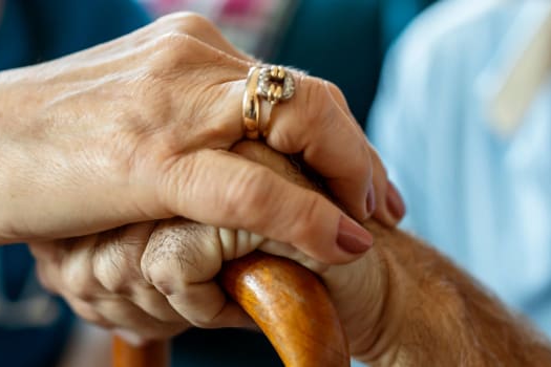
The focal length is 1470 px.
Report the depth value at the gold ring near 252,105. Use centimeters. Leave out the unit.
40.7
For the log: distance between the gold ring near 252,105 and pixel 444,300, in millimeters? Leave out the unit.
96
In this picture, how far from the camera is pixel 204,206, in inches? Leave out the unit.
15.6
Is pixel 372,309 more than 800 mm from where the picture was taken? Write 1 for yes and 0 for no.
0
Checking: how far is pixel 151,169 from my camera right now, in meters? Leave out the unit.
0.402
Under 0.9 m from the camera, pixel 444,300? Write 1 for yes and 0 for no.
1
